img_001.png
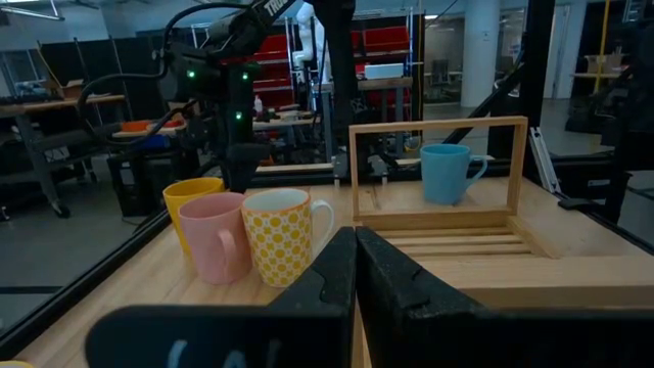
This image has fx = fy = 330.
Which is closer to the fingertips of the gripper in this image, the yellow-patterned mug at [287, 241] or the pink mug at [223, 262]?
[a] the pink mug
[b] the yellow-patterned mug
b
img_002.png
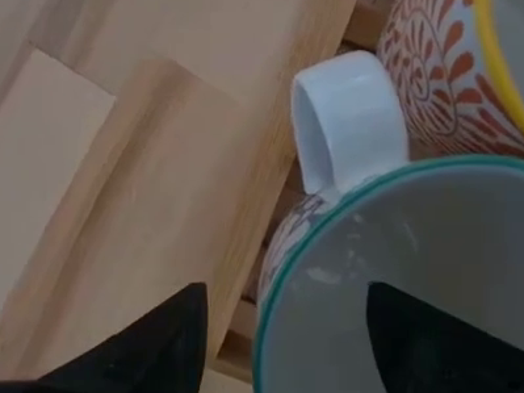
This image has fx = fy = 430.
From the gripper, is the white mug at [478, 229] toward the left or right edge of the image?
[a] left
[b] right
b
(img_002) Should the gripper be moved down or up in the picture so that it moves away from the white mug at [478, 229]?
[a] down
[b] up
a
